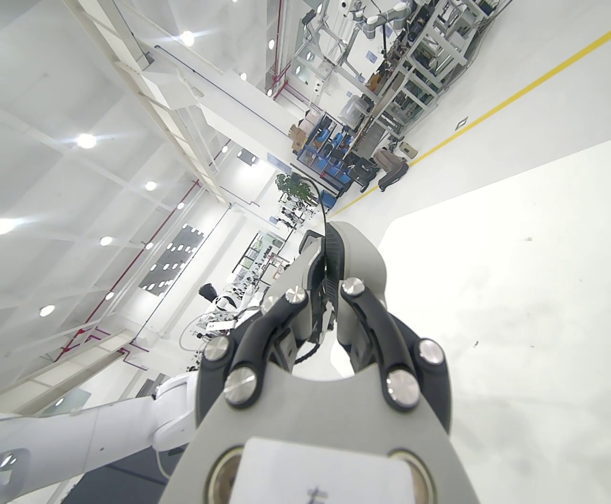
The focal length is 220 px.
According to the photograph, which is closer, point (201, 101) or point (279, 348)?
point (279, 348)

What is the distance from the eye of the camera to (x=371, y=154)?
4005mm

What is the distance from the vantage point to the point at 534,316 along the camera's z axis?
0.313 metres

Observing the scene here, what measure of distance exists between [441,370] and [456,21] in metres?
4.651

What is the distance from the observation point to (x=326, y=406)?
54mm

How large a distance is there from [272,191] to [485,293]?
7.194 m

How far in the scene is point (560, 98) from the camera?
51.64 inches

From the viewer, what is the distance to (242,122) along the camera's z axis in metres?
4.505

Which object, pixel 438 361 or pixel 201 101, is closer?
pixel 438 361

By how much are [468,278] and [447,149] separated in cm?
218.5

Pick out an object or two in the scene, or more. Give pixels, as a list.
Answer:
- zip tie (322,209)

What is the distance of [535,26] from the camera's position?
1.924 metres

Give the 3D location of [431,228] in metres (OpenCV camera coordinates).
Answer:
(0.325, -0.022, 0.639)

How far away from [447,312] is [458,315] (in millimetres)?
25

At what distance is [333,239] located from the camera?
0.375 ft

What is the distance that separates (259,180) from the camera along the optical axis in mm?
7243

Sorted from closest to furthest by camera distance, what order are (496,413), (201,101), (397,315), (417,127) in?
(496,413) → (397,315) → (417,127) → (201,101)

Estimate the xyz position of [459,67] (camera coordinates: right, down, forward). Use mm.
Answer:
(1917, -2371, 3002)
